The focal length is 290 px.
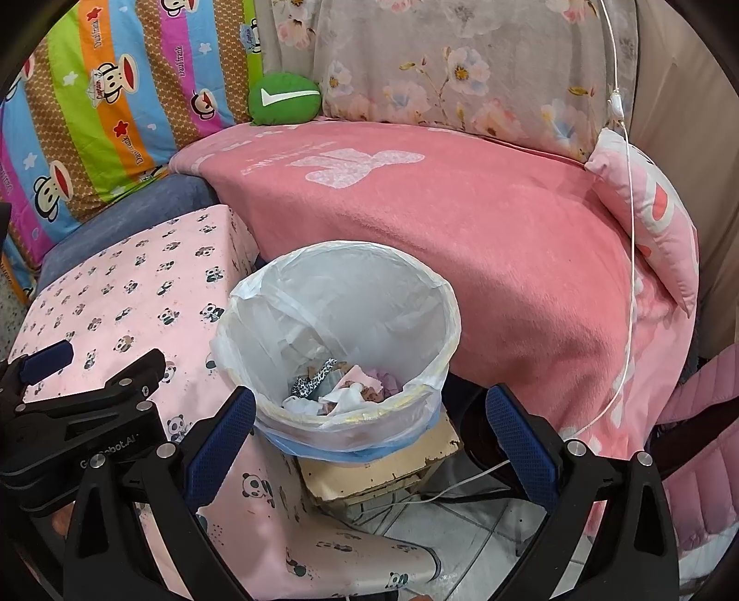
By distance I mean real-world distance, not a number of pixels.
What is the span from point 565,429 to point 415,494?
0.64m

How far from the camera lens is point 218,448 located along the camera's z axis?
0.08 metres

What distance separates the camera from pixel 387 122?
37.76 inches

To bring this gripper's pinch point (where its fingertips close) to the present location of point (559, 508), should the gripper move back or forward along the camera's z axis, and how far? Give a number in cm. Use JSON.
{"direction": "back", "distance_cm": 8.5}

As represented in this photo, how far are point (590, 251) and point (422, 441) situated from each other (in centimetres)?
39.7

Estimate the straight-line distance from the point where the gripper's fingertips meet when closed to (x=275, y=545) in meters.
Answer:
0.15

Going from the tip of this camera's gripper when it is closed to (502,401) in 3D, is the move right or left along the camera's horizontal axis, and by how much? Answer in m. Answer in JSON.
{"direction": "right", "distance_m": 0.047}

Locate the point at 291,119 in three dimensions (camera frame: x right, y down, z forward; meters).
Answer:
(-0.358, -0.858, 1.039)

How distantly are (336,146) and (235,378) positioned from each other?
64.6cm

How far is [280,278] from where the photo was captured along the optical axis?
13.48 inches

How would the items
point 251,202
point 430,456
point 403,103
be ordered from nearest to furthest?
1. point 430,456
2. point 251,202
3. point 403,103

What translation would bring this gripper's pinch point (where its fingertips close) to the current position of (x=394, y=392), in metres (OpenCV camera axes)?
(0.034, 0.086, 0.291)

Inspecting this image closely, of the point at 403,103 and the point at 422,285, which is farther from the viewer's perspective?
the point at 403,103

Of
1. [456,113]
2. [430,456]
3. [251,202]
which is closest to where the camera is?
[430,456]

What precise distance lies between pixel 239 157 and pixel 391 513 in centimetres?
112.4

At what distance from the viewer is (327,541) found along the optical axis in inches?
8.73

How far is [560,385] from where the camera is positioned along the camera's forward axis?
0.28 m

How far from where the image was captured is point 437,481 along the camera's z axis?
772 millimetres

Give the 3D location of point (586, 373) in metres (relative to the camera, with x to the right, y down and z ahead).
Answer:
(0.243, 0.070, 0.251)

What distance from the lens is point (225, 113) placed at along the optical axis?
929 millimetres

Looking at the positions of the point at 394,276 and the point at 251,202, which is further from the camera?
the point at 251,202

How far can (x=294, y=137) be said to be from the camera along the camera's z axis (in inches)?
30.58

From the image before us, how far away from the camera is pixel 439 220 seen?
0.36 meters

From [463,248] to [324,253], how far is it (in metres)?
0.17

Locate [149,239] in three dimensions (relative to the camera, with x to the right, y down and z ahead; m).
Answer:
(-0.453, -0.146, 0.444)

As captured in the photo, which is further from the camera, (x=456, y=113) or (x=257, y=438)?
(x=456, y=113)

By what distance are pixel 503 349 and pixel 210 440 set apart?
339 mm
